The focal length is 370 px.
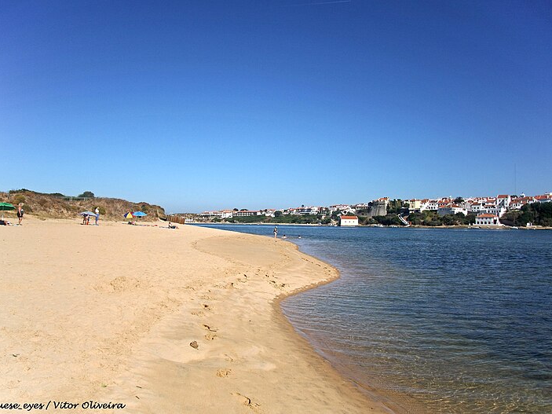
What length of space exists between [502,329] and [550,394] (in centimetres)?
348

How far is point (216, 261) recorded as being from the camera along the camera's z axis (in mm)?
15503

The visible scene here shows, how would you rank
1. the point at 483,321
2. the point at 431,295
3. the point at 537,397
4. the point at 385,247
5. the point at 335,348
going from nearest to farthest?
the point at 537,397
the point at 335,348
the point at 483,321
the point at 431,295
the point at 385,247

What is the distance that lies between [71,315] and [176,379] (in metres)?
2.44

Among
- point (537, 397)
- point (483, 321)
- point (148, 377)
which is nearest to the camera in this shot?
point (148, 377)

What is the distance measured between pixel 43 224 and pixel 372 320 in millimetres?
28578

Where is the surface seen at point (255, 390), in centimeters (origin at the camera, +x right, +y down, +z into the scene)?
(-26, 232, 463)

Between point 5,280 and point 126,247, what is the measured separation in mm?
9041

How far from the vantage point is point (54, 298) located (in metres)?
6.51

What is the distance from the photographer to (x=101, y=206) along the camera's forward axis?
5798cm

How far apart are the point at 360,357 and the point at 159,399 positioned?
400cm

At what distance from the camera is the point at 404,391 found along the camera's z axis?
5.40m

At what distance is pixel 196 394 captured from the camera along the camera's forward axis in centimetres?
420

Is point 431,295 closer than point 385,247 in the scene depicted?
Yes

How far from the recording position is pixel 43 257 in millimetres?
10698

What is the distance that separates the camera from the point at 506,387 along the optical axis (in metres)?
5.65

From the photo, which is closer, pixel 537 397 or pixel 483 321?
pixel 537 397

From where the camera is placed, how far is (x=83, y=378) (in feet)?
12.7

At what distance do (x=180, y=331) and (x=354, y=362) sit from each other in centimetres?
307

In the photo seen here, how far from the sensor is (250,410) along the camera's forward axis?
4082 millimetres

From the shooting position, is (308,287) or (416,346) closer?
(416,346)

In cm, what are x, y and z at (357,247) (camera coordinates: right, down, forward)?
(830, 418, 3740)

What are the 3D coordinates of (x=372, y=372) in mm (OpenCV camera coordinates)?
(1583, 2721, 6030)
